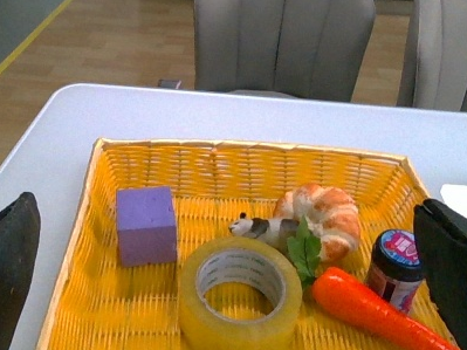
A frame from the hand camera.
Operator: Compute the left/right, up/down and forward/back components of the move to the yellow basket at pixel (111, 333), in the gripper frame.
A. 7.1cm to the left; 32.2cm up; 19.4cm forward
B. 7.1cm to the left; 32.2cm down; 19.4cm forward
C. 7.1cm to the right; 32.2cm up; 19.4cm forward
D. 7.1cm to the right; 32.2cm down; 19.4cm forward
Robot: B.
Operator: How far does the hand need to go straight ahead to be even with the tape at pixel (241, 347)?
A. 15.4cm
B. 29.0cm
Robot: A.
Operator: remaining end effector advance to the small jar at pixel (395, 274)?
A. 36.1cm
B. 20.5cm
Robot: B.
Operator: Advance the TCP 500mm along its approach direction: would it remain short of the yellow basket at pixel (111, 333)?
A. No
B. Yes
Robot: A.
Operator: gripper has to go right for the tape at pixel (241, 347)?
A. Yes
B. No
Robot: A.
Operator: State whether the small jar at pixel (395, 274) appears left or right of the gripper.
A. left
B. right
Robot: B.
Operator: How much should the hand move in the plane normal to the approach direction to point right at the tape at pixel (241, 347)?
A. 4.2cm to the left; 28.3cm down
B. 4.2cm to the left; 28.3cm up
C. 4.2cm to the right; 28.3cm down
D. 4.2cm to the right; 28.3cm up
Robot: C.
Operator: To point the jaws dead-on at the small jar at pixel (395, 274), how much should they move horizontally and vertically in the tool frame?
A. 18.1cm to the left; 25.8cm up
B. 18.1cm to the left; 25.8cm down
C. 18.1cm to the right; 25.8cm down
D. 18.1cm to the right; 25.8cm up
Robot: C.
